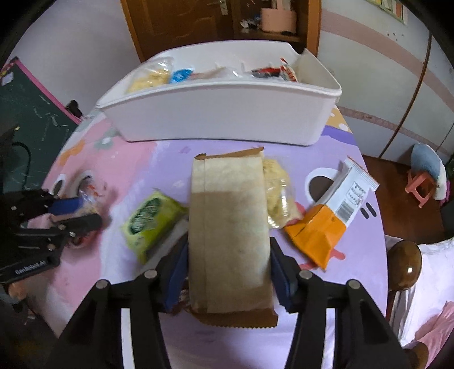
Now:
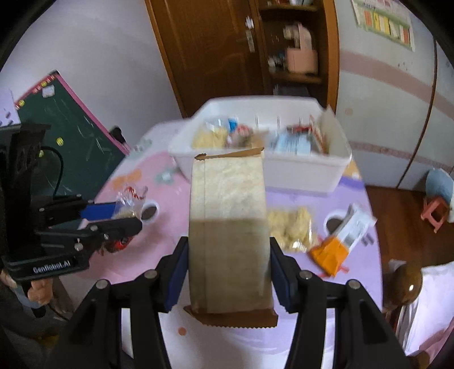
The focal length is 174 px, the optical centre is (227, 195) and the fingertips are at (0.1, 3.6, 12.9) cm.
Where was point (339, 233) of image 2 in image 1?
[329, 200]
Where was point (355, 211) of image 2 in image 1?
[350, 170]
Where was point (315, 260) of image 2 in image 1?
[295, 241]
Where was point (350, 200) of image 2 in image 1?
[340, 155]
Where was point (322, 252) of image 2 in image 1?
[306, 228]
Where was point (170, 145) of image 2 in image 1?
[103, 98]
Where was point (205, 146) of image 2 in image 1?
[139, 88]
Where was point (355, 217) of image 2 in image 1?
[350, 177]
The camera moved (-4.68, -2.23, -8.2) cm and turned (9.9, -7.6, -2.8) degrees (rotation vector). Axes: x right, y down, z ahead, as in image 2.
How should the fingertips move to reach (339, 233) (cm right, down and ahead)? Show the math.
Same point in image 1: (329, 200)
Lens distortion: too large to triangulate
Depth: about 20.6 cm
Right of the camera: about 15.9 cm
Down from the camera: about 5.4 cm
From the fingertips = (right, down, depth) - fingertips = (15.9, 5.4, 20.6) - (0.1, 3.6, 12.9) = (15.8, 1.8, 7.7) cm
Is that point where the fingertips would close? no
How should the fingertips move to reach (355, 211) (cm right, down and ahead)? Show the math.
Same point in image 1: (350, 170)
Lens distortion: too large to triangulate
Depth: about 22.1 cm
Right of the camera: about 20.5 cm
Down from the camera: about 2.6 cm
From the fingertips = (right, down, depth) - fingertips = (20.5, 2.6, 22.1) - (0.1, 3.6, 12.9) = (20.4, -1.0, 9.2) cm
Is that point where the fingertips would close? no
